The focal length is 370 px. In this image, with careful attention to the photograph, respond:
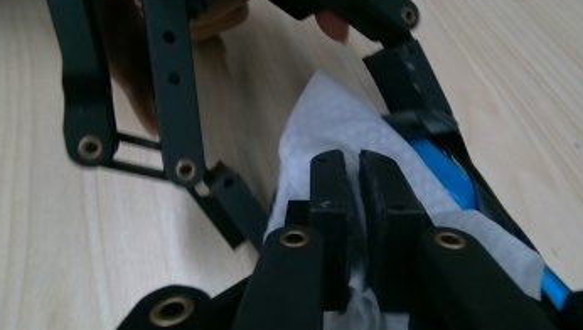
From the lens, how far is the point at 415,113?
0.400ft

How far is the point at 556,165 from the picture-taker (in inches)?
5.86

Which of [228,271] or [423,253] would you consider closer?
[423,253]

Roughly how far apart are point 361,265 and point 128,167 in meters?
0.07

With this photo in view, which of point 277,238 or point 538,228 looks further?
point 538,228

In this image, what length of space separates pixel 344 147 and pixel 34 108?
14.7 centimetres

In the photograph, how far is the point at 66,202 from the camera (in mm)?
144

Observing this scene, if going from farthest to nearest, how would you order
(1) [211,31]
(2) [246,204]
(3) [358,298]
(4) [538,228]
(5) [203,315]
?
(1) [211,31], (4) [538,228], (2) [246,204], (3) [358,298], (5) [203,315]

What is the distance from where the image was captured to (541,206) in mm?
140

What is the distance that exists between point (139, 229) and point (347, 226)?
9.6 centimetres

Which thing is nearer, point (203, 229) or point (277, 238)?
point (277, 238)

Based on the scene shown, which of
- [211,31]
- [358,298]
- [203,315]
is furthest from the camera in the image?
[211,31]

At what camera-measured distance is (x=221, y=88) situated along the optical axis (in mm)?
172

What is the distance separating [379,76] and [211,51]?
91 millimetres

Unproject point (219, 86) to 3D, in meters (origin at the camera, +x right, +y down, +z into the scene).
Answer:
(-0.033, -0.037, 0.172)

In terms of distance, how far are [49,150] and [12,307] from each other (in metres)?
0.06

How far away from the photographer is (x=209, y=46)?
186 millimetres

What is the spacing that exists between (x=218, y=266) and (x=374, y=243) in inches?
2.93

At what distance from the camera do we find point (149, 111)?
0.396 ft

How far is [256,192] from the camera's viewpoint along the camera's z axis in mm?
145

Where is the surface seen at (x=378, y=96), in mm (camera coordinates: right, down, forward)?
(41, -32, 168)

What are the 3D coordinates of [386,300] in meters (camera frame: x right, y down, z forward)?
(0.019, 0.027, 0.073)

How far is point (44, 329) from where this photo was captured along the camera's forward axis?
0.402 feet
